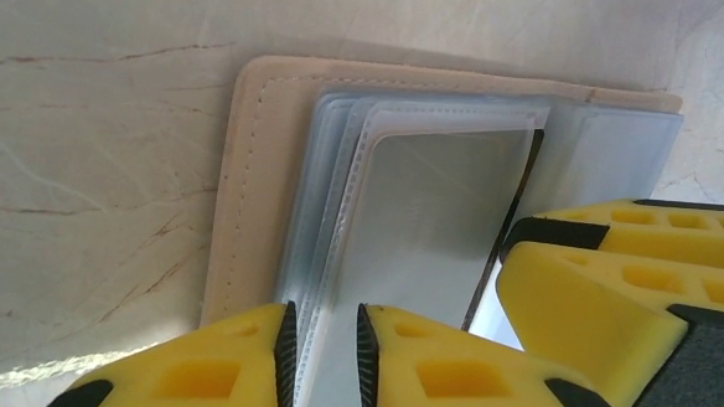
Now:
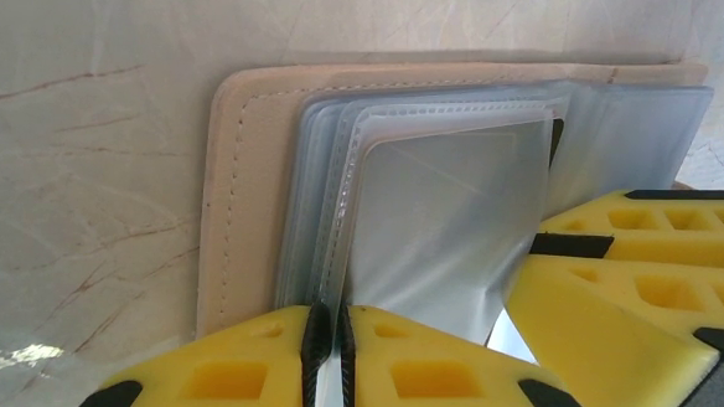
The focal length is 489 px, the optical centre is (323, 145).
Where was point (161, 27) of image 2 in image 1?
[253, 14]
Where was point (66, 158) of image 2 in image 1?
[168, 113]
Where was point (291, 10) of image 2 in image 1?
[350, 10]
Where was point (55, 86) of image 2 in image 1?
[170, 52]
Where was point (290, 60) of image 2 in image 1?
[345, 51]
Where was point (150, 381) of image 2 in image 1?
on the gripper
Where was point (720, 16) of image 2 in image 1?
[701, 53]
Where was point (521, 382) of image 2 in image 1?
on the gripper
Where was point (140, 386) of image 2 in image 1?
on the gripper
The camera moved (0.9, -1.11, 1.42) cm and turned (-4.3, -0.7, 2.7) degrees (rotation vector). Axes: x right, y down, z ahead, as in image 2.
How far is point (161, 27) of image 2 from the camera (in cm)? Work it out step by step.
In image 1: (253, 14)
Lens distortion: small
With the camera's turn undone = (253, 14) rotated by (4.3, 0.7, -2.7) degrees = (250, -23)
Shift in x = 250 − 161 = 89 px
Pixels from centre = 250 − 323 = -73 px
Depth = (focal length × move right − pixels from centre × move ahead) / shift = (489 × 0.9 − (-73) × 1.42) / 89 = (440.1 − (-103.66)) / 89 = 543.76 / 89 = 6.1 cm
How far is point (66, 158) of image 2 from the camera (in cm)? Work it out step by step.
In image 1: (168, 113)
Lens distortion: small
With the camera's turn undone = (168, 113) rotated by (4.3, 0.7, -2.7) degrees = (171, 83)
Shift in x = 171 − 66 = 105 px
Pixels from centre = 171 − 323 = -152 px
Depth = (focal length × move right − pixels from centre × move ahead) / shift = (489 × 0.9 − (-152) × 1.42) / 105 = (440.1 − (-215.84)) / 105 = 655.94 / 105 = 6.2 cm
